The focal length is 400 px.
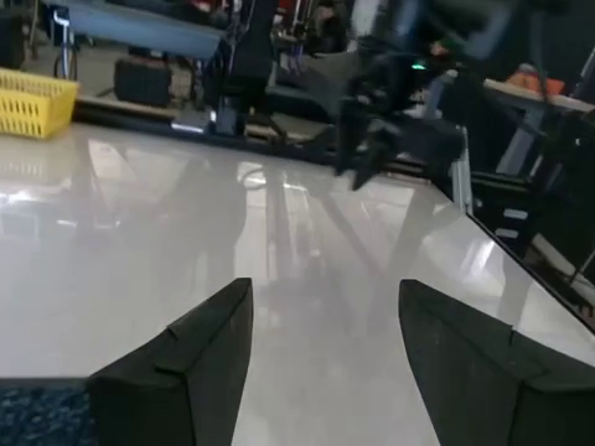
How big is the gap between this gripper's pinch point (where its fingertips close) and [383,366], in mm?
194

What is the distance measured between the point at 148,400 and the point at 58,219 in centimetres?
36.3

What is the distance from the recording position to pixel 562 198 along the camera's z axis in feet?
2.402

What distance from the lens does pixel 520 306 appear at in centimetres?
39.4

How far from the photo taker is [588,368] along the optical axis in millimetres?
63

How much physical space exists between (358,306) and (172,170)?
30.4cm

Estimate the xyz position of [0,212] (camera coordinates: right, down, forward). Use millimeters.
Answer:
(-259, -9, 342)

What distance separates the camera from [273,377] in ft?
0.813

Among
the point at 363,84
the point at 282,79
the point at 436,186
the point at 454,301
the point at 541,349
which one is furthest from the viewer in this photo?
the point at 282,79

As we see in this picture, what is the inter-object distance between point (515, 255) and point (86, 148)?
0.562 m

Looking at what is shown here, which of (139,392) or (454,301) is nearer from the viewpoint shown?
(139,392)

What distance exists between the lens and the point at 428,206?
0.597m

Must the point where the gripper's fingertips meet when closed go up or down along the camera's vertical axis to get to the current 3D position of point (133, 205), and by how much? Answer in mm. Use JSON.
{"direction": "up", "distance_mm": 39}

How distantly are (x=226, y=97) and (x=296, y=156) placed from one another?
142mm

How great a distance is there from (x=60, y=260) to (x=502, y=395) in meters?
0.320

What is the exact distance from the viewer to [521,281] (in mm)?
442

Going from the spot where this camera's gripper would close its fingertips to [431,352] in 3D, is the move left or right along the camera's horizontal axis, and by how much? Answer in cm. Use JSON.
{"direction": "right", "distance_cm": 2.1}

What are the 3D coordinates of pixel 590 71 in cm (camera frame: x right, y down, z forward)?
(183.9, -95.4, 253.2)

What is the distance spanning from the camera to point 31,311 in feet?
0.822

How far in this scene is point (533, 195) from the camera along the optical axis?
722 mm

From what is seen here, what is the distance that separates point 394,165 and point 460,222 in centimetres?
16.8

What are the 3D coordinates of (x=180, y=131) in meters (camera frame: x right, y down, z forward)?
(-0.180, -0.140, 0.614)

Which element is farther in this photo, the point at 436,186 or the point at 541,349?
the point at 436,186

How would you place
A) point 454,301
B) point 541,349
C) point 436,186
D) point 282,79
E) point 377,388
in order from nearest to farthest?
point 541,349 → point 454,301 → point 377,388 → point 436,186 → point 282,79

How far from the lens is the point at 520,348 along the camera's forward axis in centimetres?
6.8

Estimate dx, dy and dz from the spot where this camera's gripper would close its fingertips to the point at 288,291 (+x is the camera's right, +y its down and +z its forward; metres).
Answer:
(-0.016, 0.037, 0.222)
